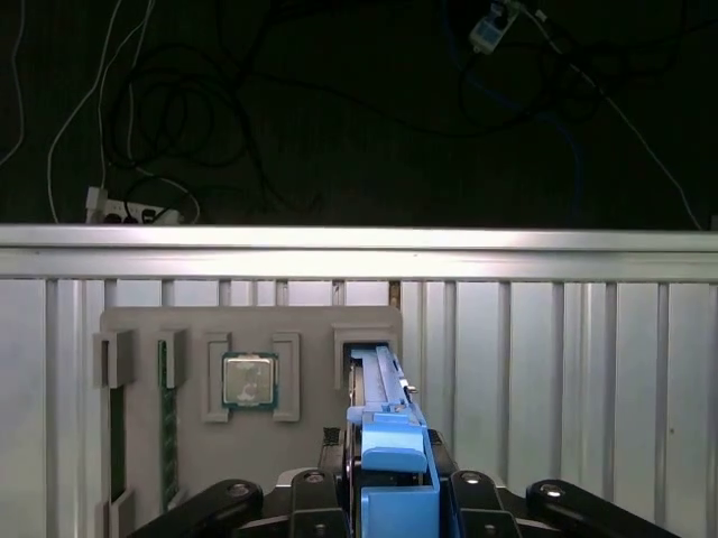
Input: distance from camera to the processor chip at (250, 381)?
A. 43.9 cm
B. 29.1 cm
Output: B. 29.1 cm
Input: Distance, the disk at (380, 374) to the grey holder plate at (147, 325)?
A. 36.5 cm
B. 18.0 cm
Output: B. 18.0 cm
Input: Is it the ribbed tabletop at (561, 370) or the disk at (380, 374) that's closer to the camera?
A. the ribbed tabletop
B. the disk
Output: B. the disk
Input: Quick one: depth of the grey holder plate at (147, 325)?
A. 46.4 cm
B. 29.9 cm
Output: B. 29.9 cm
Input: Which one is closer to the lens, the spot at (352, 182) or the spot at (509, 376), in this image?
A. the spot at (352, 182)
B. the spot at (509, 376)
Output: B. the spot at (509, 376)
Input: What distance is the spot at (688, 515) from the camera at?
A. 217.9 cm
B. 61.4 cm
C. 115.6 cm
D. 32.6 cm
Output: D. 32.6 cm
